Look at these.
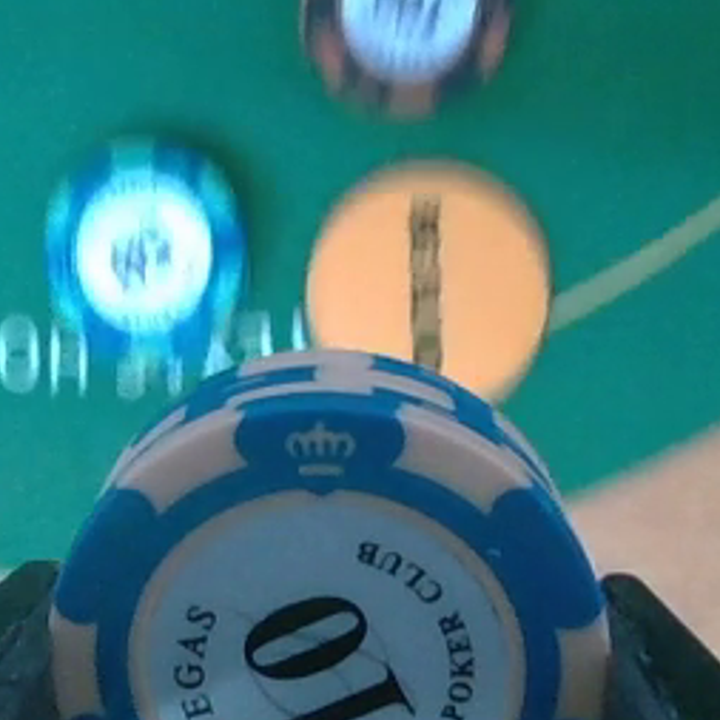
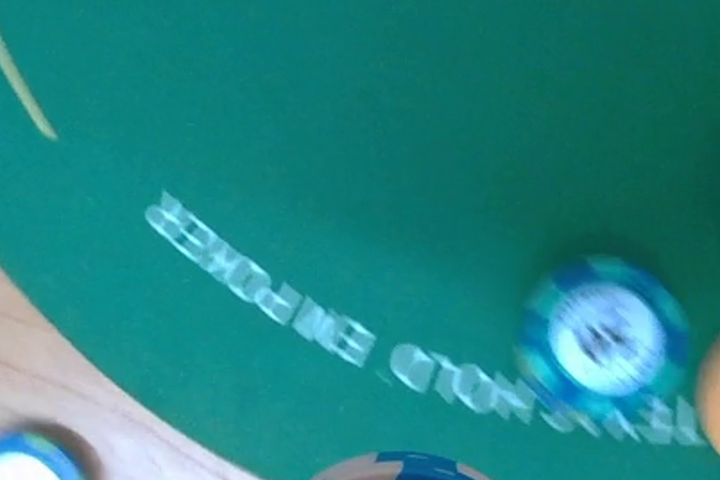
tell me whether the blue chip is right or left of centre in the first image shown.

left

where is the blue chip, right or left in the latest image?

right

